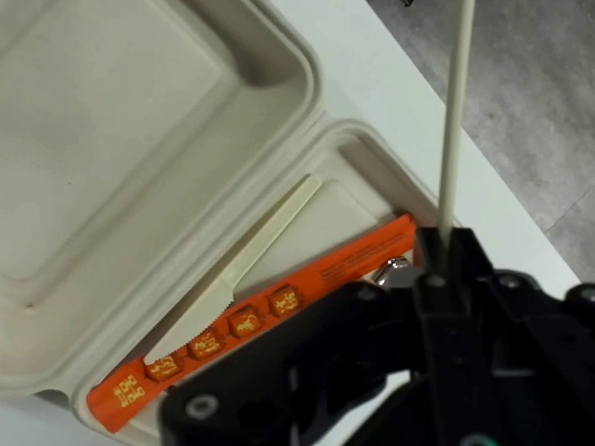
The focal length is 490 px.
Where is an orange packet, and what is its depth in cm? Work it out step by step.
Location: (131, 387)
Opposite edges: (93, 414), (410, 218)
Apparent size = √((410 − 93)² + (414 − 218)²) = 373 px
Real size ≈ 21.8 cm
Depth = focal length × real size ÷ apparent size = 490 × 21.8 ÷ 373 = 28.6 cm
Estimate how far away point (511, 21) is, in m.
1.26
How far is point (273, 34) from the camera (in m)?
0.24
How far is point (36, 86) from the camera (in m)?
0.24
